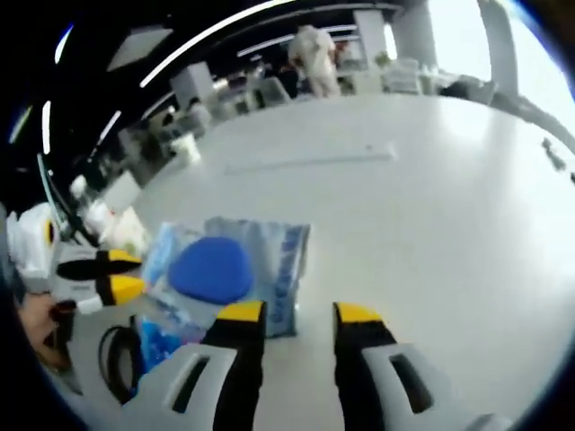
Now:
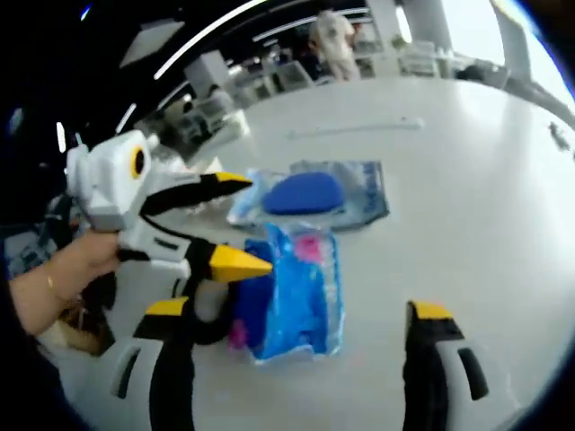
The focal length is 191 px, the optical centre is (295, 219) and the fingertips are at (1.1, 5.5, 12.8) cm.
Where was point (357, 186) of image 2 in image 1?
[268, 271]
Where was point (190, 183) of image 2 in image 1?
[86, 259]
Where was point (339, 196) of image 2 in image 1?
[243, 284]
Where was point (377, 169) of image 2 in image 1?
[301, 243]
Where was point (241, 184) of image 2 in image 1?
[130, 264]
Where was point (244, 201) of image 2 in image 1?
[155, 266]
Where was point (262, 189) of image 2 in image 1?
[174, 250]
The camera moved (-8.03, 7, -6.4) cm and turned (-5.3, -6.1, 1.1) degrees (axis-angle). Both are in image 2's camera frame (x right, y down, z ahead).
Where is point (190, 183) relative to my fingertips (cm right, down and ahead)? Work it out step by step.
In image 1: (86, 259)
Lens distortion: too large to triangulate
Depth: about 18.4 cm
Right of the camera: about -11.6 cm
Down from the camera: about -3.9 cm
From the fingertips = (right, down, depth) - fingertips = (-11.6, -3.9, 18.4) - (1.1, 5.5, 12.8) = (-12.7, -9.4, 5.6) cm
Between the fingers? no
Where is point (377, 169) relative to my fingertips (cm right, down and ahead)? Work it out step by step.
In image 1: (301, 243)
Lens distortion: too large to triangulate
Depth: about 22.0 cm
Right of the camera: about 10.3 cm
Down from the camera: about -6.4 cm
From the fingertips = (right, down, depth) - fingertips = (10.3, -6.4, 22.0) - (1.1, 5.5, 12.8) = (9.2, -11.9, 9.2) cm
Between the fingers? no
